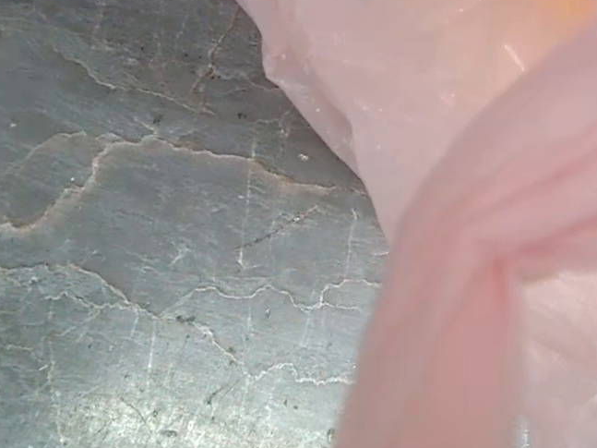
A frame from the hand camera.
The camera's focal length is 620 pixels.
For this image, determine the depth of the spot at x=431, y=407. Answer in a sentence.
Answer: The spot at x=431, y=407 sits about 2.7 inches away.
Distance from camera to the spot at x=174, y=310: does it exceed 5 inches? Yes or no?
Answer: Yes.
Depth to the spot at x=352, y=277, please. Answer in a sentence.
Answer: That's 9.8 inches.
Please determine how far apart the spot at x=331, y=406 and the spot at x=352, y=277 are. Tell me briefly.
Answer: About 1.8 inches apart.
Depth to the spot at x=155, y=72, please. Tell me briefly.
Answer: About 9.5 inches from the camera.
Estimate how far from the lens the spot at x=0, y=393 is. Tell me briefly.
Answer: About 9.8 inches from the camera.
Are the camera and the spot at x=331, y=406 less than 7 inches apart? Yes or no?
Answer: No.
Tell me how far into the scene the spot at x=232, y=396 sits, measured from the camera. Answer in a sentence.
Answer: That's 9.9 inches.
